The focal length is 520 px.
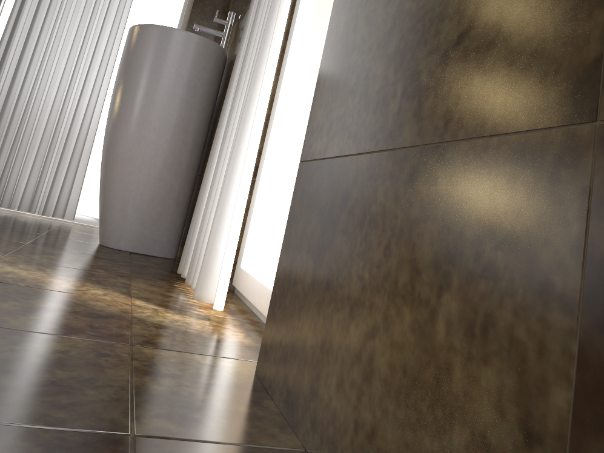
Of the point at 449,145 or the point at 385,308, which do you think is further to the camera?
the point at 385,308

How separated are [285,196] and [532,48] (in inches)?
54.7

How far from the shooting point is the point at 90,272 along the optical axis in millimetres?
1510

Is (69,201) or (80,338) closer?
(80,338)

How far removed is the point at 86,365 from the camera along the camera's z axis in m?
0.80

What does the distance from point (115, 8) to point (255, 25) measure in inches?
63.1

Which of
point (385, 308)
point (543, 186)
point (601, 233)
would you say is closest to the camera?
point (601, 233)

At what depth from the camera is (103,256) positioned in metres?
1.87

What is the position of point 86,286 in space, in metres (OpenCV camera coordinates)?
(-0.52, 0.14, 1.32)

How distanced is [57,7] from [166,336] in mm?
2302

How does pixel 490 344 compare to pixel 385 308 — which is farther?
pixel 385 308

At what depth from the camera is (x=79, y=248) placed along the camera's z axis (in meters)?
1.93

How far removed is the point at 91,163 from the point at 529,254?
5173 mm

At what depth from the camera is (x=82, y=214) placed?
397cm

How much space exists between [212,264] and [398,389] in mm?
802

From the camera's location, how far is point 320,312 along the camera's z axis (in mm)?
720

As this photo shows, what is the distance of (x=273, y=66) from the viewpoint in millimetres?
1245

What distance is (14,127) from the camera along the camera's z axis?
2.56m

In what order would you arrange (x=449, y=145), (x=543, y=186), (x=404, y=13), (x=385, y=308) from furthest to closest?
(x=404, y=13) → (x=385, y=308) → (x=449, y=145) → (x=543, y=186)

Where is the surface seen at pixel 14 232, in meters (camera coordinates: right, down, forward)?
(-1.06, 0.02, 1.98)

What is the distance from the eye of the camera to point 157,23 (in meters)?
3.78

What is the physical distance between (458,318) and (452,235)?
0.22 feet

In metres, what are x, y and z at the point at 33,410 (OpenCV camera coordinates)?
(-0.29, 0.19, 0.62)
